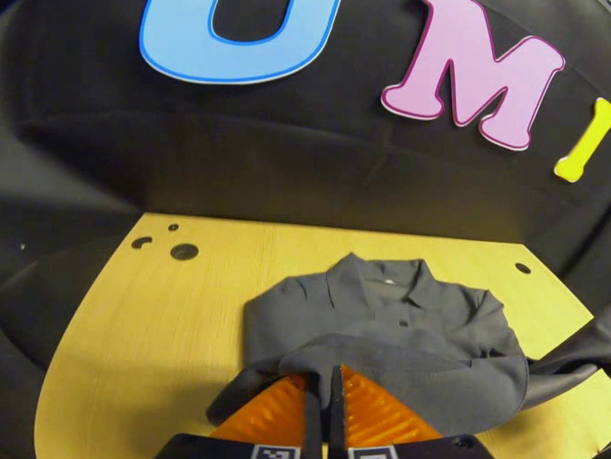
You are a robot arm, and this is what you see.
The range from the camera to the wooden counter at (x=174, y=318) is 38.5 centimetres.
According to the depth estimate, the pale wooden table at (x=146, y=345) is 32.8 centimetres from the camera.
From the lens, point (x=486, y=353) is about 36.3 centimetres away.
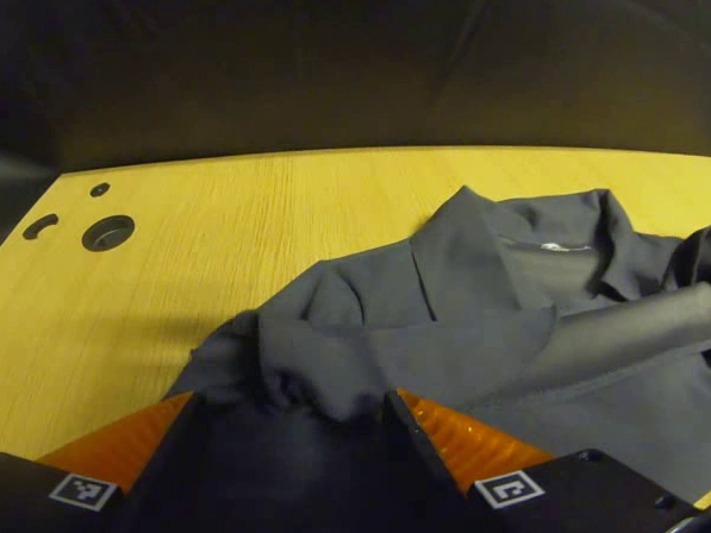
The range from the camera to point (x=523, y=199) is 33.0 centimetres.
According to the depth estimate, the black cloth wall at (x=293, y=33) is 25.9 centimetres from the camera.
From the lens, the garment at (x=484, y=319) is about 23.1 centimetres away.
